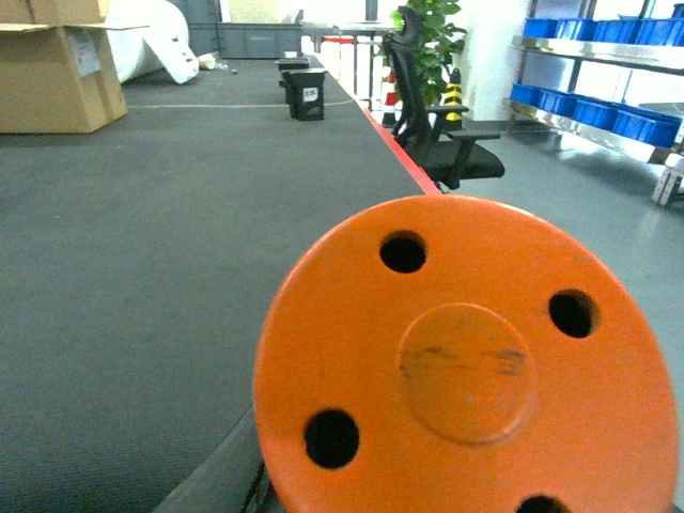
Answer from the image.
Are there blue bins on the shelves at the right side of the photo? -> Yes, there are blue bins.
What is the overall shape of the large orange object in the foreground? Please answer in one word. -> Round
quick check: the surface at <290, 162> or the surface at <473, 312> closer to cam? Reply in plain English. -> Of the two, the surface at <290, 162> and the surface at <473, 312>, the one nearest the camera is the surface at <473, 312>.
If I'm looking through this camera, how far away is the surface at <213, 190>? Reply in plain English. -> The distance from the camera to the surface at <213, 190> is 78.7 cm.
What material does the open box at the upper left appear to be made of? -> The box appears to be made of brown cardboard.
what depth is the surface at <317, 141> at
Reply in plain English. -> The z-distance from the camera to the surface at <317, 141> is 108.4 cm.
